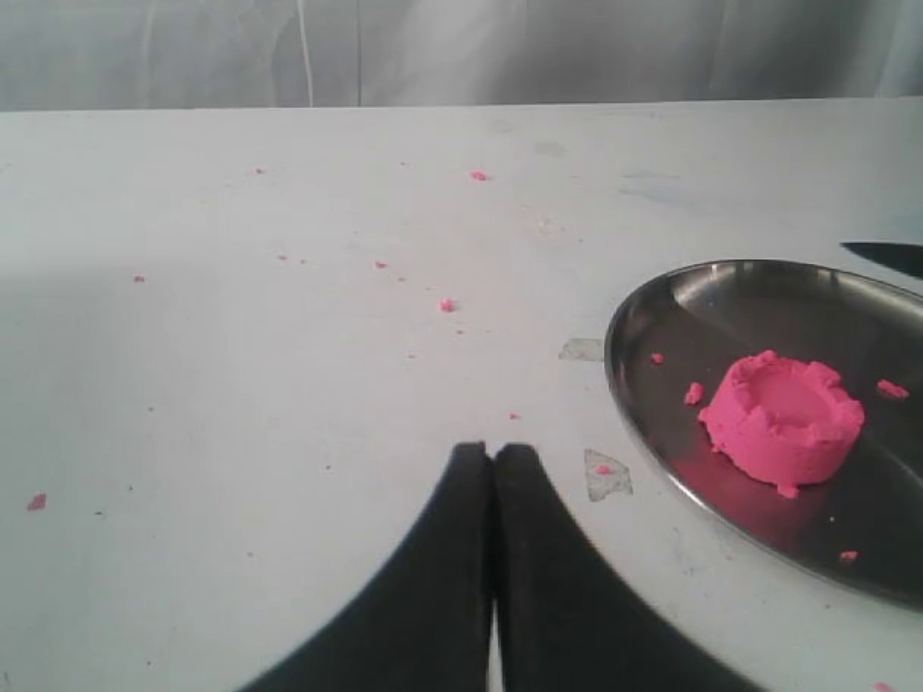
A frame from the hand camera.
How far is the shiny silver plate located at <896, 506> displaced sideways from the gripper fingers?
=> right by 0.186 m
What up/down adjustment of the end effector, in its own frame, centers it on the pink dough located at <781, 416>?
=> down by 0.101 m
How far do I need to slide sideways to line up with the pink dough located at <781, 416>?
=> right by 0.135 m
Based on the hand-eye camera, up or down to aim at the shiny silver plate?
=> down
